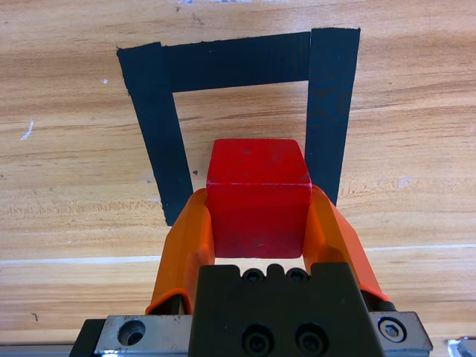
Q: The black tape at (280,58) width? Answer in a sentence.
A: I'd put it at 0.019 m.
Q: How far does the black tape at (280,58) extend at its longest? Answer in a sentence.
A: I'd say 0.062 m.
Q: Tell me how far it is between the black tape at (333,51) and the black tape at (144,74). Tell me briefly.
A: Roughly 0.083 m in a straight line.
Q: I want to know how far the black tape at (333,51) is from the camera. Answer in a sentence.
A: It's about 0.123 m away.
